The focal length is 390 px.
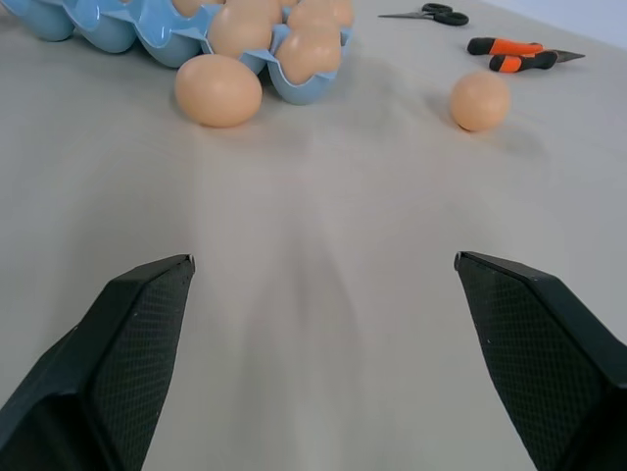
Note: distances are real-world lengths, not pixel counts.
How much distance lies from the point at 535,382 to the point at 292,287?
0.118m

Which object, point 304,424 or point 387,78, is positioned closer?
point 304,424

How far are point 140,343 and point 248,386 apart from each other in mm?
84

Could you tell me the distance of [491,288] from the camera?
3.40 inches

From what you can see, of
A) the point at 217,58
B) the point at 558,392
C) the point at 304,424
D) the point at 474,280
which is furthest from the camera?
the point at 217,58

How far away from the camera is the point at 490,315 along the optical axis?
0.284 ft

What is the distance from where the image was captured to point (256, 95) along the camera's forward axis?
0.241m

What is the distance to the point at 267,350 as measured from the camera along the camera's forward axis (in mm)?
155

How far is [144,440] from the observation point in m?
0.071

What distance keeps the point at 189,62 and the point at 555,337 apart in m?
0.234

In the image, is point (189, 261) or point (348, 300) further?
point (348, 300)

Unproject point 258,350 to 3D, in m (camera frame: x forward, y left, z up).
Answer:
(0.154, 0.020, -0.046)

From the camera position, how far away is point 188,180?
8.57 inches

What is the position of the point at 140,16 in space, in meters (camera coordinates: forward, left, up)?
(0.272, 0.119, 0.156)

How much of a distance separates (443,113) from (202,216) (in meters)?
0.212

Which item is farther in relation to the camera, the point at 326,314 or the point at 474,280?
the point at 326,314

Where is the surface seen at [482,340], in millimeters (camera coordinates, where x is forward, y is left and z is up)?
(90, -41, -25)

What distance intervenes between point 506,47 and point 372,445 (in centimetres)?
41.1

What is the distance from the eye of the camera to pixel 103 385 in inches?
2.28

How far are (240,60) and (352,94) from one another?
94mm

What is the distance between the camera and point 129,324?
6.5cm

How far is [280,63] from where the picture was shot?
254 mm

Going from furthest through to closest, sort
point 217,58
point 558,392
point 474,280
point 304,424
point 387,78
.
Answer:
point 387,78 → point 217,58 → point 304,424 → point 474,280 → point 558,392
